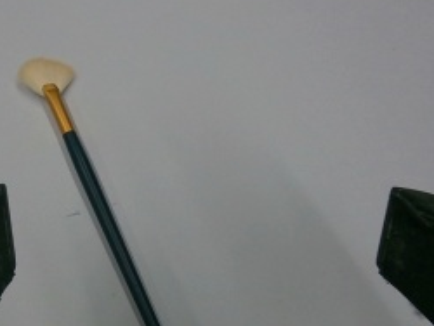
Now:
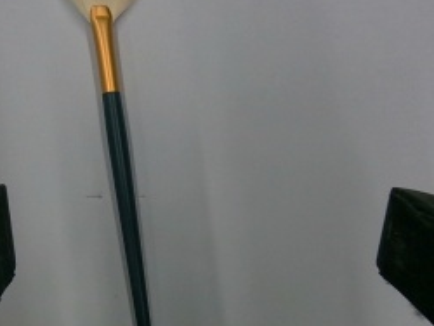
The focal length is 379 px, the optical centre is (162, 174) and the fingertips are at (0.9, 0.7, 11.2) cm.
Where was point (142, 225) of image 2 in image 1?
[120, 227]
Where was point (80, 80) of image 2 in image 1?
[43, 134]
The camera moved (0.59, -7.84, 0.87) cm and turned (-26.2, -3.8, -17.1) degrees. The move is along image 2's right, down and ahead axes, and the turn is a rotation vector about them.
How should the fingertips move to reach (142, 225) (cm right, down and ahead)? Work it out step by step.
In image 1: (120, 227)
Lens distortion: small
Without the rotation = (120, 227) rotated by (26.2, 3.8, 17.1) degrees = (157, 40)
Shift in y = 40 - 225 = -185 px
Pixels from centre = 40 - 174 = -134 px
Depth = (focal length × move down - pixels from centre × move ahead) / shift = (379 × (-7.84) - (-134) × 0.87) / (-185) = (-2971.36 - (-116.58)) / (-185) = -2854.78 / (-185) = 15.4 cm
Right of the camera = (x - centre x) × depth / focal length = (142 - 162) × 15.4 / 379 = -0.8 cm
Down from the camera = (y - centre y) × depth / focal length = (225 - 174) × 15.4 / 379 = 2.1 cm
Offset = (right, down, depth) - fingertips = (-0.8, 2.1, 15.4) - (0.9, 0.7, 11.2) = (-1.7, 1.4, 4.2) cm
Would the fingertips close on that exact spot? no
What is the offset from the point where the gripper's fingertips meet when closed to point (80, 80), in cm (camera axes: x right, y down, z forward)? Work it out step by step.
In image 1: (43, 134)
Lens distortion: small
Without the rotation = (43, 134) rotated by (26.2, 3.8, 17.1) degrees = (99, -98)
Shift in y = -98 - 80 = -178 px
Pixels from centre = -98 - 174 = -272 px
Depth = (focal length × move down - pixels from centre × move ahead) / shift = (379 × (-7.84) - (-272) × 0.87) / (-178) = (-2971.36 - (-236.64)) / (-178) = -2734.72 / (-178) = 15.4 cm
Right of the camera = (x - centre x) × depth / focal length = (80 - 162) × 15.4 / 379 = -3.3 cm
Down from the camera = (y - centre y) × depth / focal length = (80 - 174) × 15.4 / 379 = -3.8 cm
Offset = (right, down, depth) - fingertips = (-3.3, -3.8, 15.4) - (0.9, 0.7, 11.2) = (-4.2, -4.5, 4.2) cm
Would the fingertips close on that exact spot? no
